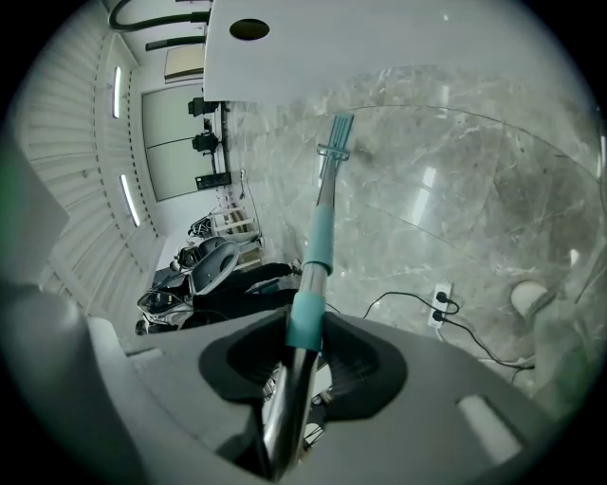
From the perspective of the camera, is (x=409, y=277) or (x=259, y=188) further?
(x=259, y=188)

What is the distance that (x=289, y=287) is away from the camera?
2017mm

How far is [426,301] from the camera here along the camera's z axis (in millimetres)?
475

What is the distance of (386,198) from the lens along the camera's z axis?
53.9cm

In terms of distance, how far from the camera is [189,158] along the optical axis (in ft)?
10.96

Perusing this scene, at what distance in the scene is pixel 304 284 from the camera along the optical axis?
11.3 centimetres

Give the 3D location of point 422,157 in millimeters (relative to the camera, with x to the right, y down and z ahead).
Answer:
(406, -289, 367)

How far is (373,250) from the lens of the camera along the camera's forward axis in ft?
2.20

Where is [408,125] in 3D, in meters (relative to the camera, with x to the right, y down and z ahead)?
(0.370, -0.414, 0.358)

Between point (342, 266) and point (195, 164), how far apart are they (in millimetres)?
5130

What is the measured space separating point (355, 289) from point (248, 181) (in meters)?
2.37

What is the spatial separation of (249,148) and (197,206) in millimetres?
3276

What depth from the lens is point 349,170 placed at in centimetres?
65.1

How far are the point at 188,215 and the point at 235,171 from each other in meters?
2.27

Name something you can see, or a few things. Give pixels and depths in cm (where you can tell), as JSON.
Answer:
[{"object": "white power strip", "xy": [443, 307]}, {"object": "short teal sleeve", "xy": [307, 317], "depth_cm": 10.1}]

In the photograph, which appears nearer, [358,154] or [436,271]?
[436,271]

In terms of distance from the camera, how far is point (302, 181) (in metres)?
1.02

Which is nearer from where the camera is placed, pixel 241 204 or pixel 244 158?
pixel 244 158
